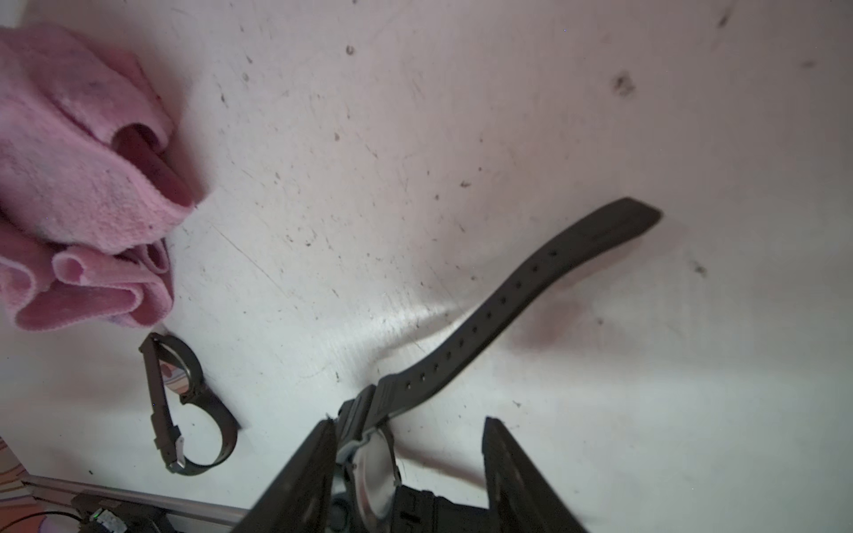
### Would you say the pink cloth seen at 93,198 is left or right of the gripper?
left

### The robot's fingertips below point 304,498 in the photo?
no

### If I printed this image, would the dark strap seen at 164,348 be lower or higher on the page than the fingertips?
higher

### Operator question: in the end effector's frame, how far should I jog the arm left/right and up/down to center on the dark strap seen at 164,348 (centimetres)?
16.3 centimeters left; 4.4 centimeters down

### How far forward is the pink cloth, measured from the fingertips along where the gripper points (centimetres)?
about 7.2 centimeters

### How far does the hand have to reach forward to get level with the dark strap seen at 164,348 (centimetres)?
about 8.8 centimeters

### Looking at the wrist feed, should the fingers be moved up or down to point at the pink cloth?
up

